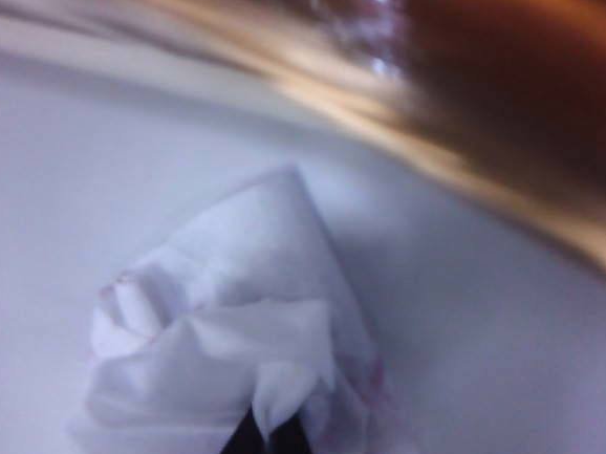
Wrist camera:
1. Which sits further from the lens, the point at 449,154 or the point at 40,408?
the point at 40,408
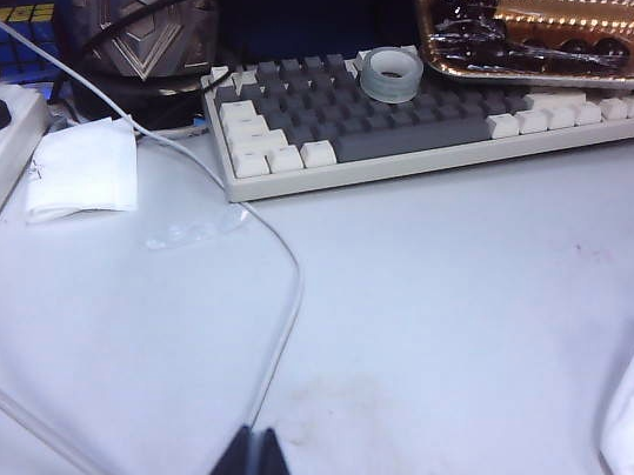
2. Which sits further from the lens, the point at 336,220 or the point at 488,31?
the point at 488,31
